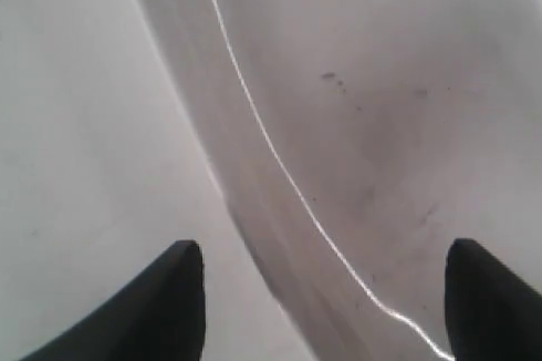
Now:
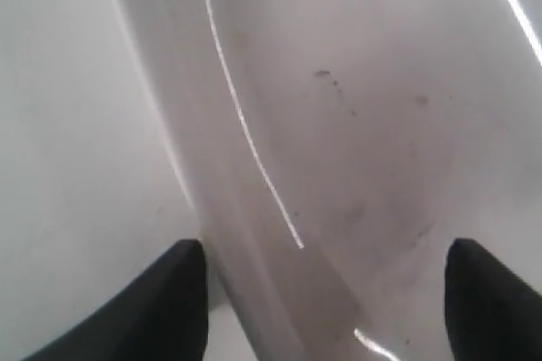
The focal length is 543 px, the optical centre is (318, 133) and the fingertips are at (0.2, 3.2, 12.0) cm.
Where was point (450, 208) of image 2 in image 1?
[455, 187]
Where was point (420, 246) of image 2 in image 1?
[430, 223]
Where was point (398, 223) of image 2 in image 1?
[407, 203]
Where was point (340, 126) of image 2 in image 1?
[347, 121]
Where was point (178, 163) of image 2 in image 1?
[206, 158]
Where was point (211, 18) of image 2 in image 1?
[222, 26]
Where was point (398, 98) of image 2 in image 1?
[400, 92]
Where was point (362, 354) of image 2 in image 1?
[382, 320]
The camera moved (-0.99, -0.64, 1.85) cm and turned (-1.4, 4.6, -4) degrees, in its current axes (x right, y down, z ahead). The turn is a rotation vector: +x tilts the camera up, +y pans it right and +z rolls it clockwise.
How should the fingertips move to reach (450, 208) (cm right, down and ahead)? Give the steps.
In image 1: (455, 187)
Lens distortion: small
With the camera's turn undone = (455, 187) rotated by (1.4, -4.6, 4) degrees = (406, 181)
Disparity in x = 406 - 450 = -44 px
Pixels from centre = 406 - 318 = 88 px
Depth = (focal length × move right - pixels from centre × move ahead) / disparity = (543 × (-0.99) - 88 × 1.85) / (-44) = (-537.57 - 162.8) / (-44) = -700.37 / (-44) = 15.9 cm
Right of the camera = (x - centre x) × depth / focal length = (450 - 318) × 15.9 / 543 = 3.9 cm
Down from the camera = (y - centre y) × depth / focal length = (208 - 133) × 15.9 / 543 = 2.2 cm
From the fingertips = (right, down, depth) - fingertips = (3.9, 2.2, 15.9) - (0.2, 3.2, 12.0) = (3.7, -1.0, 3.9) cm
Between the fingers? no
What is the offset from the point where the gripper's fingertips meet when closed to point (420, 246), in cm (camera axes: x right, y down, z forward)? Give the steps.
In image 1: (430, 223)
Lens distortion: small
With the camera's turn undone = (430, 223) rotated by (1.4, -4.6, 4) degrees = (379, 214)
Disparity in x = 379 - 420 = -41 px
Pixels from centre = 379 - 318 = 61 px
Depth = (focal length × move right - pixels from centre × move ahead) / disparity = (543 × (-0.99) - 61 × 1.85) / (-41) = (-537.57 - 112.85) / (-41) = -650.42 / (-41) = 15.9 cm
Right of the camera = (x - centre x) × depth / focal length = (420 - 318) × 15.9 / 543 = 3.0 cm
Down from the camera = (y - centre y) × depth / focal length = (246 - 133) × 15.9 / 543 = 3.3 cm
From the fingertips = (right, down, depth) - fingertips = (3.0, 3.3, 15.9) - (0.2, 3.2, 12.0) = (2.8, 0.1, 3.9) cm
Between the fingers? no
